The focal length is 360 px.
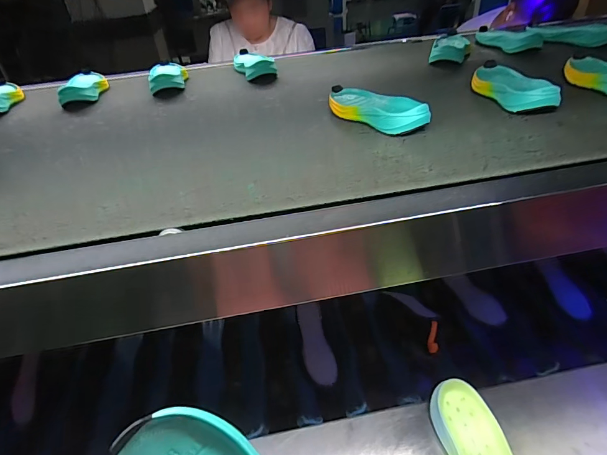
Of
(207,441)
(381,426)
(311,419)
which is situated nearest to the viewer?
(207,441)

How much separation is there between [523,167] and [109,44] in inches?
86.43

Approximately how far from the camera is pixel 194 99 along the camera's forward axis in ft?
2.475

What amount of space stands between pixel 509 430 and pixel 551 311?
0.329 meters

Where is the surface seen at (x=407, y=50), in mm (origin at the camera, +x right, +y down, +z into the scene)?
(263, -449, 923)

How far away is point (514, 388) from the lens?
0.636 m

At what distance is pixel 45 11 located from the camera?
1.463 meters

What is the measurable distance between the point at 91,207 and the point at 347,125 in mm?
383

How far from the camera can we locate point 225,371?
81.0cm

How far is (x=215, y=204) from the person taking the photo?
42.1 cm

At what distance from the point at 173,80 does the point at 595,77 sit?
0.798 m

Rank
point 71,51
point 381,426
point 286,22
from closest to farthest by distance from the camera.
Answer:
point 381,426
point 286,22
point 71,51

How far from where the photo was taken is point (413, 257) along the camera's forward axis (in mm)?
784

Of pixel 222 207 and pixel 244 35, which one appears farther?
pixel 244 35

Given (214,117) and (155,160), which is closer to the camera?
(155,160)

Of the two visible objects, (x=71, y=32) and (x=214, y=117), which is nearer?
(x=214, y=117)

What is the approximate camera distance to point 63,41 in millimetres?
1577

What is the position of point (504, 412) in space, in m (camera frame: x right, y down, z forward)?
(0.334, 0.308, 0.606)

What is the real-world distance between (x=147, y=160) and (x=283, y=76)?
0.429m

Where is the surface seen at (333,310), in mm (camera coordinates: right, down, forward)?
(66, 181, 793)

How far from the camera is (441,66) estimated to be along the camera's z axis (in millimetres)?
809

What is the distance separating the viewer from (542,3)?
3.814 feet

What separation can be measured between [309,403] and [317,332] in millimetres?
137
